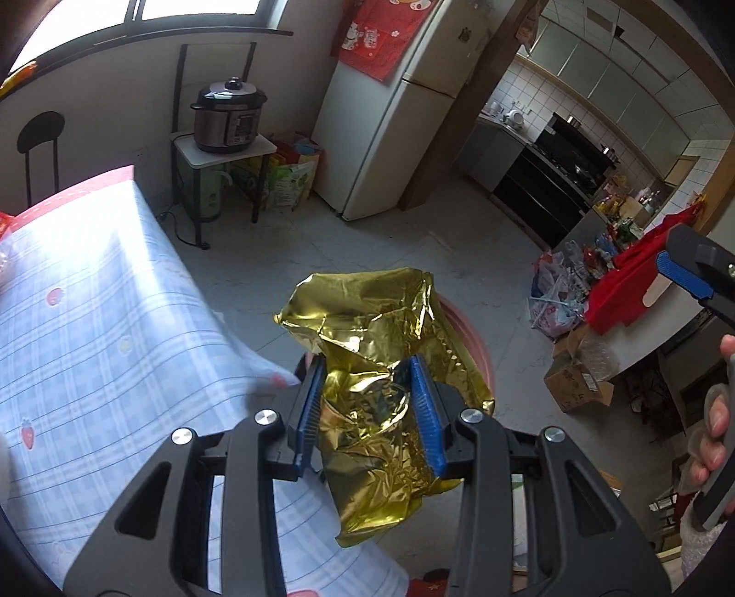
I want to know how far the point at x=325, y=136 is from the camera. [meters] Just the number.
1.35

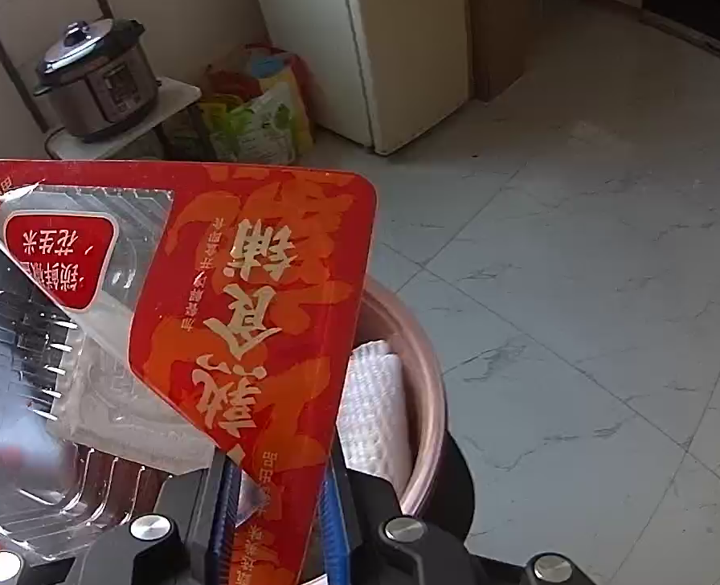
I want to know how far the point at x=564, y=312 is from the camera. [meters] Just the number.
1.11

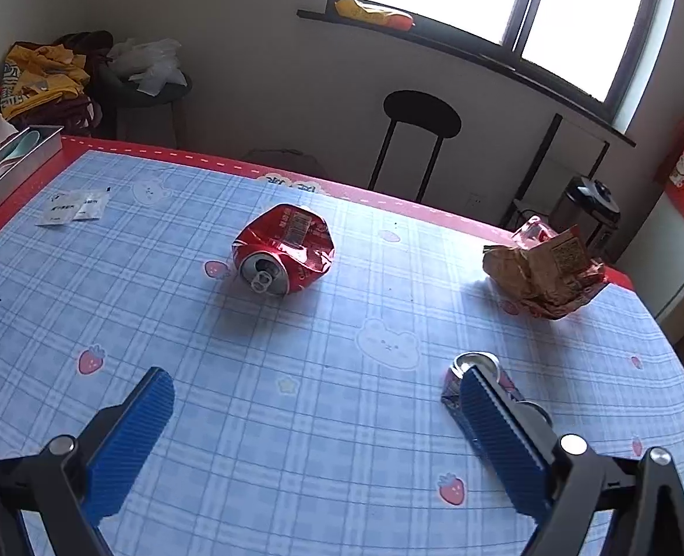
I want to know how far the point at x=563, y=273 is from the camera. [meters] Just the number.
0.34

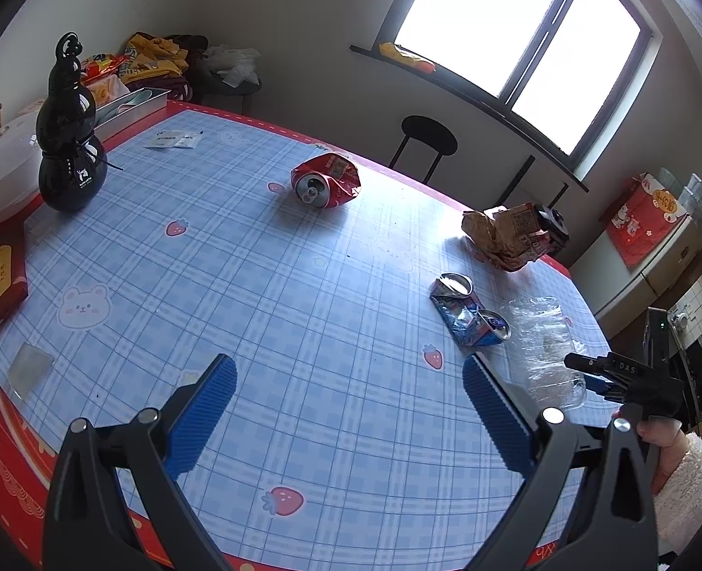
I want to know how far the point at x=318, y=120 is from the camera. [meters] Just the number.
1.11

